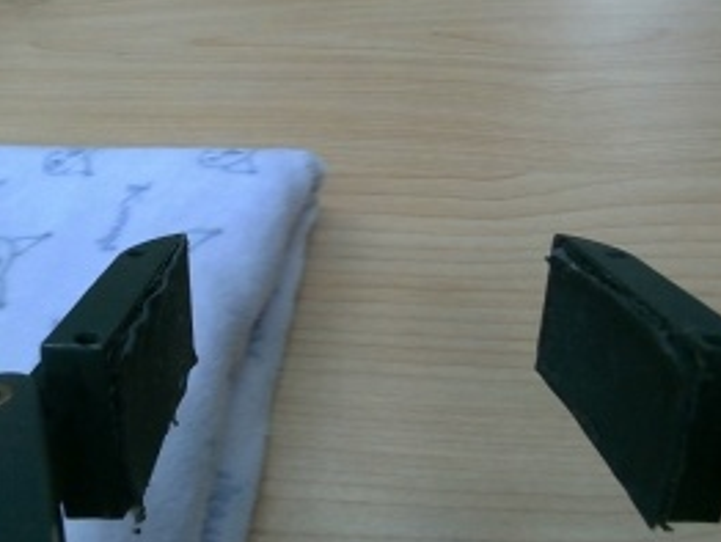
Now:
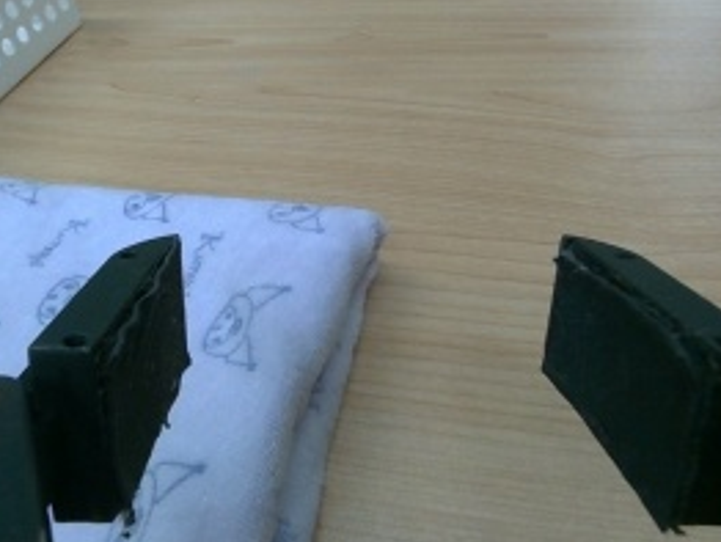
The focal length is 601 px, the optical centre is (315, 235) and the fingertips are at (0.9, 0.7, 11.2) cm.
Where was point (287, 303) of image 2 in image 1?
[218, 245]
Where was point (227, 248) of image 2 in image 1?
[154, 197]
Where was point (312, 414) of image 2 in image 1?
[252, 361]
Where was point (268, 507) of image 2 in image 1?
[202, 459]
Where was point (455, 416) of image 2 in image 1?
[402, 357]
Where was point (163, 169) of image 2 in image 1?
[89, 125]
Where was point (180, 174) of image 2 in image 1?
[107, 129]
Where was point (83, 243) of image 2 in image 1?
[0, 203]
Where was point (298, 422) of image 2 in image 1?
[235, 369]
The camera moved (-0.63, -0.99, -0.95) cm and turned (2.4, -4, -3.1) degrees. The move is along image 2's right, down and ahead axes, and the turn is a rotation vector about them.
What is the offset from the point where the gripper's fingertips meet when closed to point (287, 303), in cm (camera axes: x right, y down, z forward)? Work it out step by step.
Match in image 1: (218, 245)
Lens distortion: small
Without the rotation = (218, 245) rotated by (-2.4, 4, 3.1) degrees = (259, 266)
Parallax in y = 266 - 303 = -37 px
Pixels from centre = 266 - 235 = 31 px
Depth = (focal length · move down - pixels from centre · move ahead) / parallax = (601 · (-0.99) - 31 · (-0.95)) / (-37) = (-594.99 - (-29.45)) / (-37) = -565.54 / (-37) = 15.3 cm
Right of the camera = (x - centre x) · depth / focal length = (287 - 315) · 15.3 / 601 = -0.7 cm
Down from the camera = (y - centre y) · depth / focal length = (303 - 235) · 15.3 / 601 = 1.7 cm
Offset = (right, down, depth) - fingertips = (-0.7, 1.7, 15.3) - (0.9, 0.7, 11.2) = (-1.6, 1.0, 4.1) cm
Would the fingertips close on that exact spot? no
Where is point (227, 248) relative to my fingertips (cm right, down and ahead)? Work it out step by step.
Match in image 1: (154, 197)
Lens distortion: small
Without the rotation = (154, 197) rotated by (-2.4, 4, 3.1) degrees = (200, 215)
Parallax in y = 215 - 248 = -33 px
Pixels from centre = 215 - 235 = -20 px
Depth = (focal length · move down - pixels from centre · move ahead) / parallax = (601 · (-0.99) - (-20) · (-0.95)) / (-33) = (-594.99 - 19) / (-33) = -613.99 / (-33) = 18.6 cm
Right of the camera = (x - centre x) · depth / focal length = (227 - 315) · 18.6 / 601 = -2.7 cm
Down from the camera = (y - centre y) · depth / focal length = (248 - 235) · 18.6 / 601 = 0.4 cm
Offset = (right, down, depth) - fingertips = (-2.7, 0.4, 18.6) - (0.9, 0.7, 11.2) = (-3.6, -0.3, 7.4) cm
Would the fingertips close on that exact spot? no
